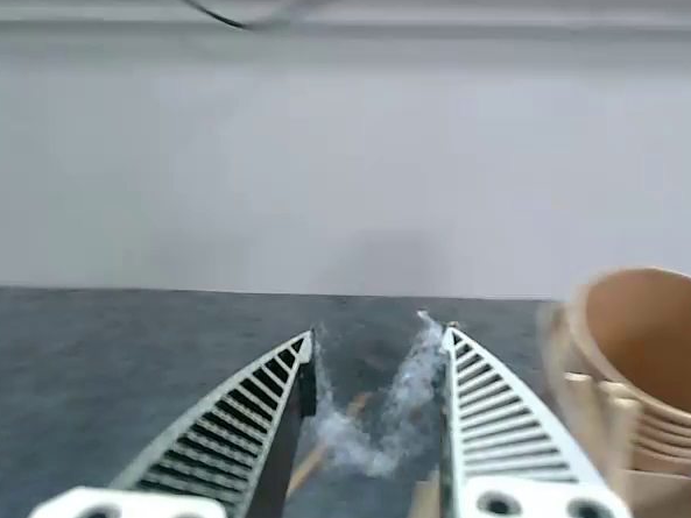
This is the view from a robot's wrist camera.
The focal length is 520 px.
**Question:** What's the camera's distance to the point at (234,324)? A rough figure will do.
**Answer:** 442 mm

**Question:** checking depth order, the point at (210,426) or the point at (72,75) nearer the camera?
**Answer:** The point at (210,426)

**Question:** Between the point at (267,219) and the point at (409,499), what's closest to the camera?
**Answer:** The point at (409,499)

**Question:** The point at (563,364) or the point at (1,512): which one is farther away from the camera?
**Answer:** The point at (1,512)

**Question:** Estimate the distance that separates the point at (563,364) and the point at (234,324). A rough figure will do.
**Answer:** 294 mm

